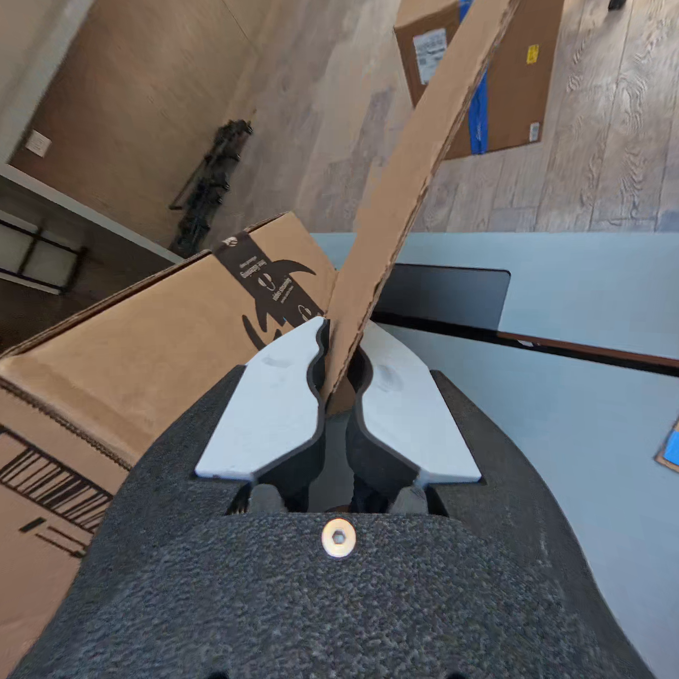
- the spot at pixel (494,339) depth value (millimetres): 417
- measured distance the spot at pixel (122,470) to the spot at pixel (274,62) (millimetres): 3397
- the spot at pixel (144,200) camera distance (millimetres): 2076
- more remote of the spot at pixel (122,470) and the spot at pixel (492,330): spot at pixel (492,330)
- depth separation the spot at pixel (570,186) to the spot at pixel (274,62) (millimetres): 1362
